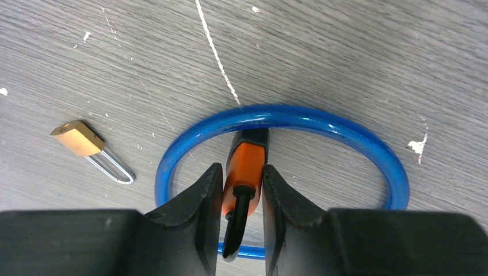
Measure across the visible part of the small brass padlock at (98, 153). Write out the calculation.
True span ≈ 7.2 cm
Endpoints: (62, 125), (133, 181)
Span in the image = √((133 − 62)² + (181 − 125)²) = 90 px
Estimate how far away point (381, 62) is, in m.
0.110
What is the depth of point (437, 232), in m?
0.033
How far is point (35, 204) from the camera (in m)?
0.334
